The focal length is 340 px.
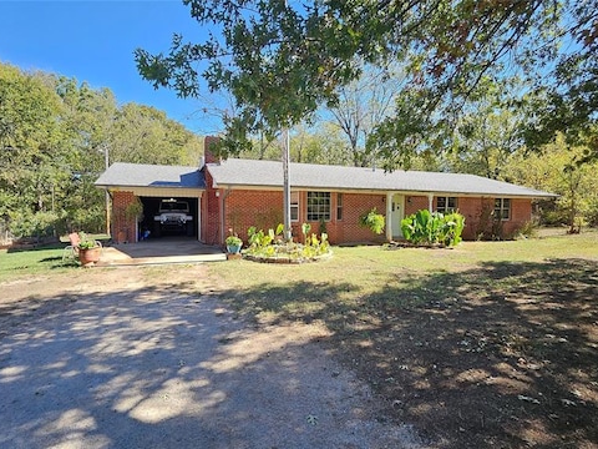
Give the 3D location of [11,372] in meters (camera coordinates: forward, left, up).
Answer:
(3.52, 3.05, -1.57)

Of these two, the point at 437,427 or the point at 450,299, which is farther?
the point at 450,299

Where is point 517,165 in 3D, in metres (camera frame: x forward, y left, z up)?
(27.43, -17.11, 4.64)

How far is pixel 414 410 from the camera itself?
289 cm

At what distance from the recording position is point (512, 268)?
9653 mm

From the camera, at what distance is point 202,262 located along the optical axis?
10295 millimetres

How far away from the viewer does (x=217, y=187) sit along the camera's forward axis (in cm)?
1323

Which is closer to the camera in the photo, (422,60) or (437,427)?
(437,427)

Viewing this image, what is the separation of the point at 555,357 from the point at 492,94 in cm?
491

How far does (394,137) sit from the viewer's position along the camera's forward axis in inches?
243

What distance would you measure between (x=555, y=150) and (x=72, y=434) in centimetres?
3396

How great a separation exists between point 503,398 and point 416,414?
880 millimetres

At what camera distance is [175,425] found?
2.65 metres

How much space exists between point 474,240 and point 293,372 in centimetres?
1703

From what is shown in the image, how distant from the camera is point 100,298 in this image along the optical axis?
6396 mm

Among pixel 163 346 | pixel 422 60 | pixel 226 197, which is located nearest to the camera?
pixel 163 346

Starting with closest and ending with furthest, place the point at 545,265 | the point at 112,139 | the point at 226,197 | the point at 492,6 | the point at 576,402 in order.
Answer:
the point at 576,402 → the point at 492,6 → the point at 545,265 → the point at 226,197 → the point at 112,139

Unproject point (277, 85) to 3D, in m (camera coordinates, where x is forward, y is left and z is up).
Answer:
(3.77, 0.25, 1.53)

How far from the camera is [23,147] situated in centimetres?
1979

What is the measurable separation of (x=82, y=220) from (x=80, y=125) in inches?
392

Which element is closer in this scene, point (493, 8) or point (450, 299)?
point (493, 8)

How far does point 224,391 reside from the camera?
3.20m

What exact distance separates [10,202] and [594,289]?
24.8 meters
